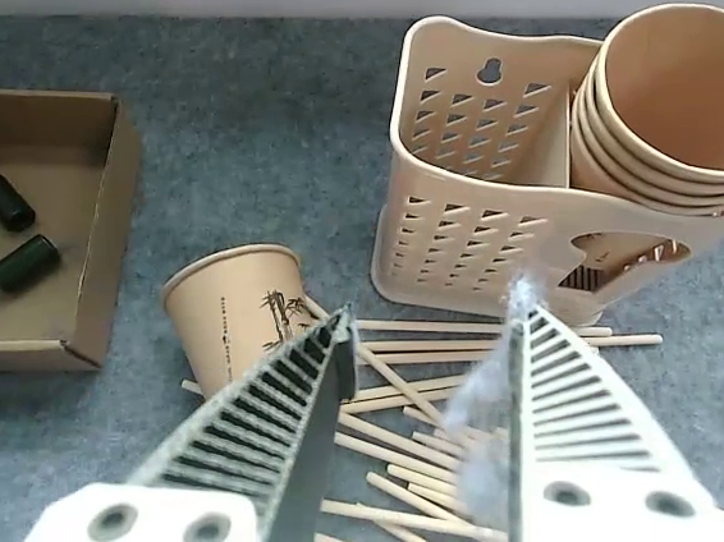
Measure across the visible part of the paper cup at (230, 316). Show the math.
True size ≈ 6.3 cm
Edges: (181, 338), (302, 285)
Apparent size = sqrt((302 - 181)^2 + (338 - 285)^2) = 132 px
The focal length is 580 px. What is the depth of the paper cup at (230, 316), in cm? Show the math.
Depth = focal length * true size / apparent size = 580 * 6.3 / 132 = 27.7 cm
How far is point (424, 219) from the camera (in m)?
0.24
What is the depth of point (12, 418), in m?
0.31
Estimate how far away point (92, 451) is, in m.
0.30
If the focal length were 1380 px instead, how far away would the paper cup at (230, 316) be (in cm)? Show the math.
Depth = focal length * true size / apparent size = 1380 * 6.3 / 132 = 65.9 cm
